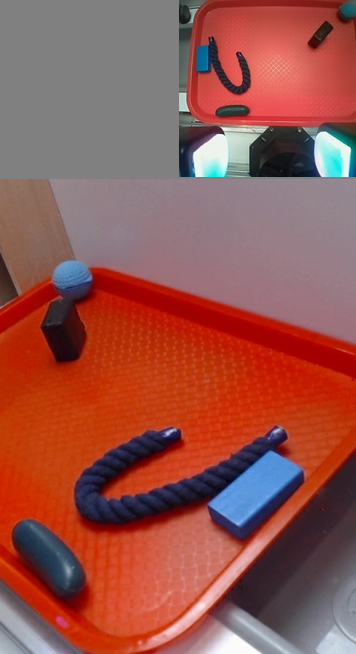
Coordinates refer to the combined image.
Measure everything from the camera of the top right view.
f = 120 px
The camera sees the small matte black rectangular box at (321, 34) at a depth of 9.6 inches.
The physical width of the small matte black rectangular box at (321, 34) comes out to 0.9 inches.
